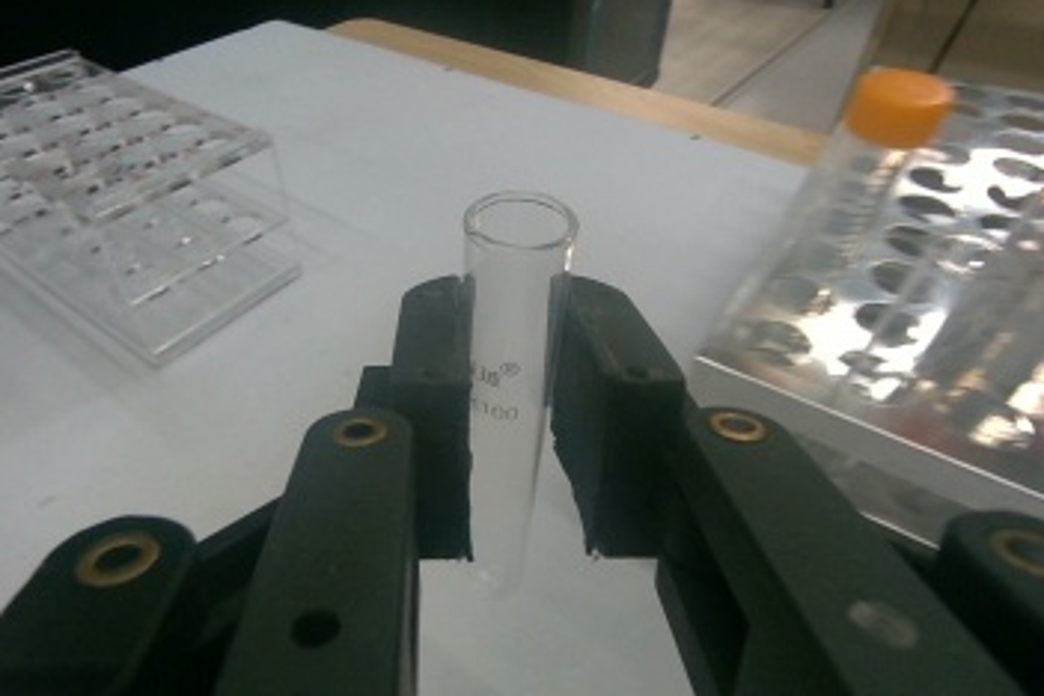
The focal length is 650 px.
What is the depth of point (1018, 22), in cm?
111.0
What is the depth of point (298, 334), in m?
0.280
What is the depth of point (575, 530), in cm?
21.0
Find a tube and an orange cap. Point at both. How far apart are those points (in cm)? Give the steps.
Tube: pixel (519, 224), depth ≈ 9.9 cm
Orange cap: pixel (902, 99), depth ≈ 15.1 cm
Offset across the image ≈ 10.3 cm
Depth offset = 15.1 − 9.9 = 5.2 cm
Total distance = √(offset across the image² + depth offset²) = √(10.3² + 5.2²) = 11.5 cm
